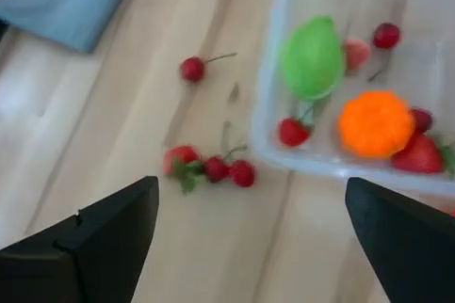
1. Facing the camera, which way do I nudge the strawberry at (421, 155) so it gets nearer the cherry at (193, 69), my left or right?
right
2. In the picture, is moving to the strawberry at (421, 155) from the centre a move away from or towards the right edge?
towards
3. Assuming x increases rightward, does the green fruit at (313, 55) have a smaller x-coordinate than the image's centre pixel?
no
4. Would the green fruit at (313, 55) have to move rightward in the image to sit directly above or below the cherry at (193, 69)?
no
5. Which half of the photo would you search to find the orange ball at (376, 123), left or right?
right
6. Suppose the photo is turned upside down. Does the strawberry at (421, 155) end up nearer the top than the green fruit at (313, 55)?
yes
